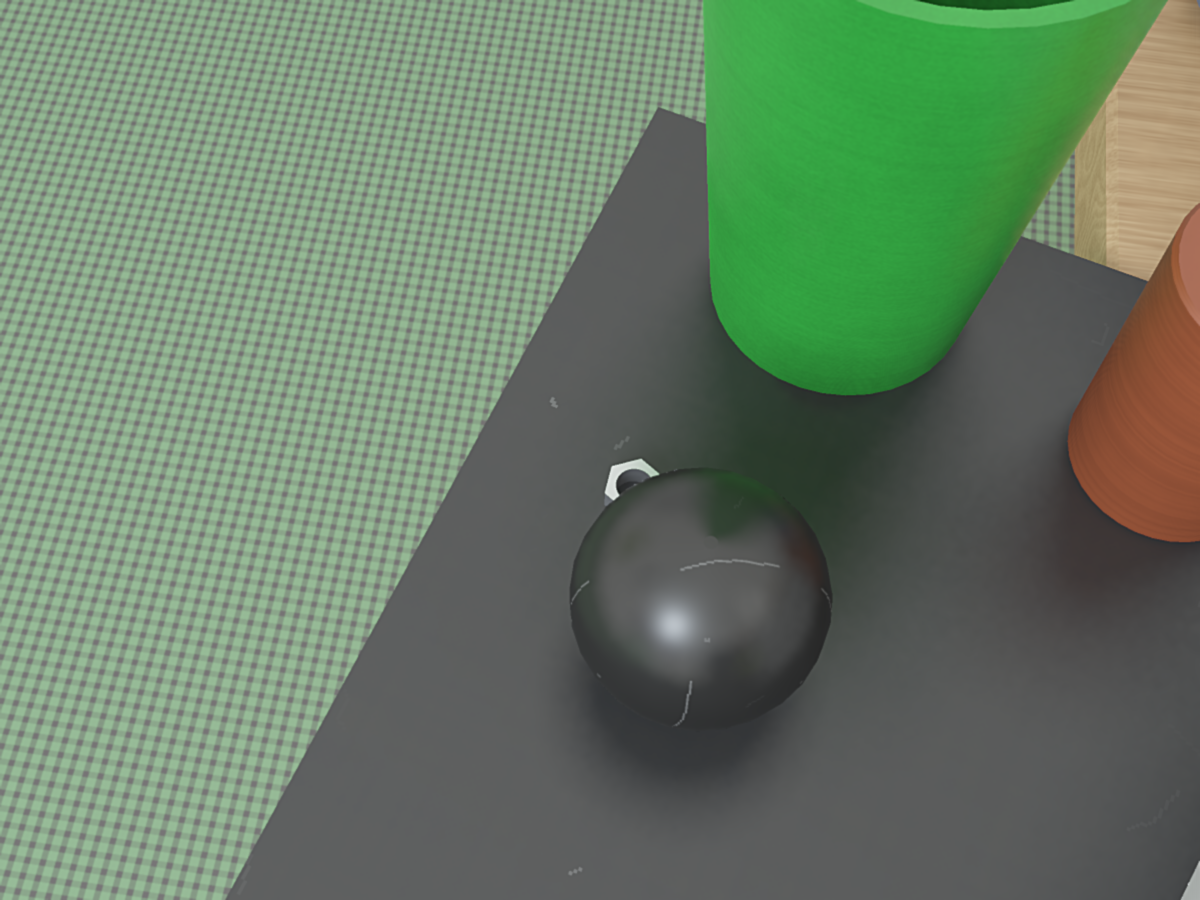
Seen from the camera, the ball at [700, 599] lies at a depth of 24.3 centimeters.
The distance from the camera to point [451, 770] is 27.1 centimeters.
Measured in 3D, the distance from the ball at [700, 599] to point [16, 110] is 98.7 centimeters.
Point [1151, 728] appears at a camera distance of 27.8 centimeters.
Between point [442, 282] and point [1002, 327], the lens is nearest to point [1002, 327].
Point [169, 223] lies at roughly 106.1 centimeters from the camera.
